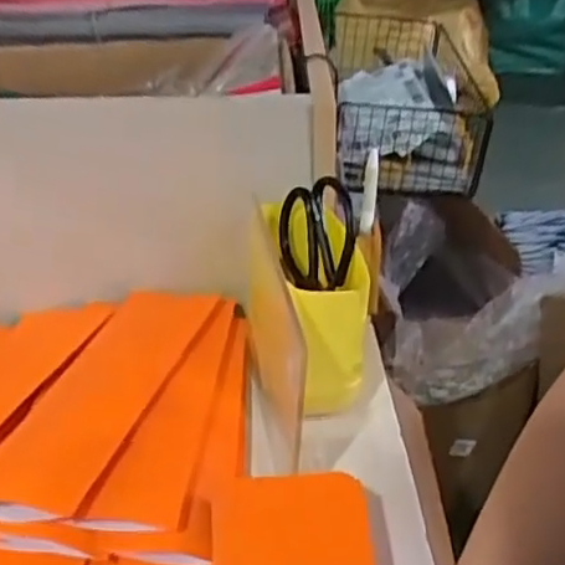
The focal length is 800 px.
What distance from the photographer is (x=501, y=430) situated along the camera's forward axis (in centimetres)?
115.5

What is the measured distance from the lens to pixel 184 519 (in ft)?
1.61

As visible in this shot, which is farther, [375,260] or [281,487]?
[375,260]

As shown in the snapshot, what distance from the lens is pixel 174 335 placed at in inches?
24.99

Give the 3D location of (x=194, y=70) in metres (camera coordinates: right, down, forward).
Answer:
(-0.083, -0.202, 0.800)

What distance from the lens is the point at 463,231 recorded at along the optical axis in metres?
1.25

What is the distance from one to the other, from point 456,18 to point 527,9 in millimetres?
250

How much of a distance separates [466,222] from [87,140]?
0.74 meters

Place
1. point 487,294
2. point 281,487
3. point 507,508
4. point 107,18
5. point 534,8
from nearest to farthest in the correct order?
point 507,508, point 281,487, point 107,18, point 487,294, point 534,8

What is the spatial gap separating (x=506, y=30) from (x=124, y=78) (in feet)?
6.54

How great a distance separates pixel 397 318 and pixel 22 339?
0.52m

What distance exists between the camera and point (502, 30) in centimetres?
253.2

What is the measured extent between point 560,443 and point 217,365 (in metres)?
0.34

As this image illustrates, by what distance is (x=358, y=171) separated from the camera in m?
0.78

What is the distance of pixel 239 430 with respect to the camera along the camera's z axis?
0.61m

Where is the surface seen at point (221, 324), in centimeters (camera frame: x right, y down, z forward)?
(-5.0, 3.5, 66.4)

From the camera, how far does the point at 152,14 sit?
0.78 metres

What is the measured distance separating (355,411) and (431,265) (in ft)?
2.19

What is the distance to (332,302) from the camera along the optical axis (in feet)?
1.81

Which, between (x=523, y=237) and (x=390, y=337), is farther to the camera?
(x=523, y=237)

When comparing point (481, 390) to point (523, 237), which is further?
point (523, 237)

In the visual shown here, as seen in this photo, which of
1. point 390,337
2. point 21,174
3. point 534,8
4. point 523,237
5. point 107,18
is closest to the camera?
point 21,174

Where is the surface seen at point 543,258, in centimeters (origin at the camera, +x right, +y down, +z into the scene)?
(46.0, -4.1, 140.2)
